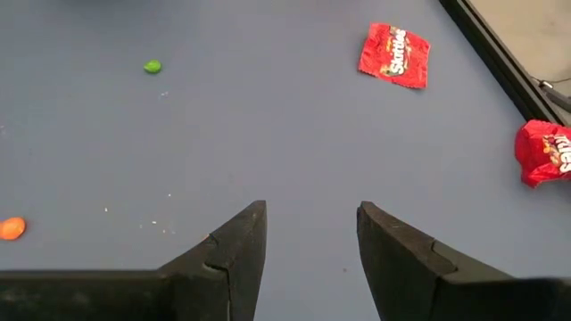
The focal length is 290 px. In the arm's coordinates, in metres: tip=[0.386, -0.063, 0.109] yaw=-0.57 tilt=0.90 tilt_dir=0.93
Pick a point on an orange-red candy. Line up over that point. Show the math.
Orange-red candy: at (12, 226)
Spot straight below the gripper: (288, 268)
Offset right in the image ~ -0.187 m
Offset up in the image ~ 0.021 m
Image right, in the arm's axes = (cos(yaw), sin(yaw)) = (cos(-0.57), sin(-0.57)) = (0.842, -0.540)
Image up, in the arm's axes = (-sin(yaw), cos(yaw)) = (0.540, 0.842)
Move = offset right * image right + offset up * image up = -0.187 * (0.842, -0.540) + 0.021 * (0.540, 0.842) = (-0.146, 0.119) m
Goal = tip + move = (0.386, -0.063) + (-0.146, 0.119) = (0.240, 0.056) m
Length of the move = sqrt((-0.146)**2 + 0.119**2) = 0.188 m
Already lined up (within 0.02 m)? 0.188 >= 0.02, so no
